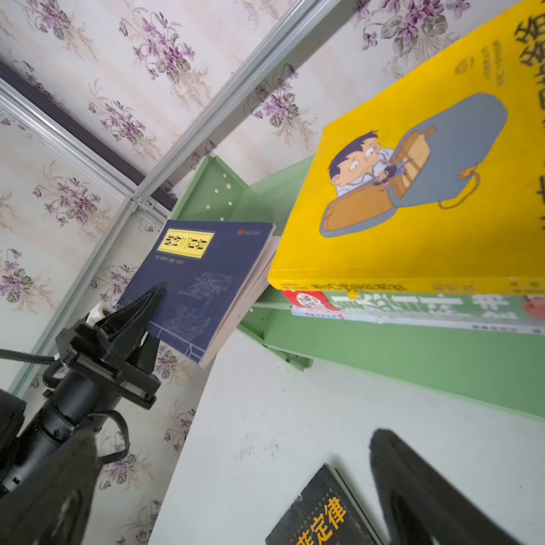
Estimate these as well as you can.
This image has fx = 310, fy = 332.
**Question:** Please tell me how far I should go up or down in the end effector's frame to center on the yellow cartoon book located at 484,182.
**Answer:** up 6.0cm

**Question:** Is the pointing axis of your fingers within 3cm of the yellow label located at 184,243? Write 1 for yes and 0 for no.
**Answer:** 0

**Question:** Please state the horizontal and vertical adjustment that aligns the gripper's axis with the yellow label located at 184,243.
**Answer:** left 5.3cm, down 4.3cm

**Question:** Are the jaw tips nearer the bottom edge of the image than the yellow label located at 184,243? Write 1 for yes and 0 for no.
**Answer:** 1

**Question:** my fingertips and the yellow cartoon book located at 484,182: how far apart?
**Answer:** 14.8cm

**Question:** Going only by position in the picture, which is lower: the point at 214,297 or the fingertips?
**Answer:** the fingertips

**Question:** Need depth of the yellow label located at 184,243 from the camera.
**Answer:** 35.2cm

